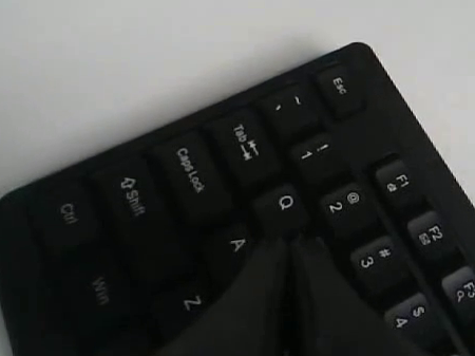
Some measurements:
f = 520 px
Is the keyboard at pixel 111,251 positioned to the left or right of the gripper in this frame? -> Left
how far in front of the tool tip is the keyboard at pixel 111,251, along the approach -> 1.3 in
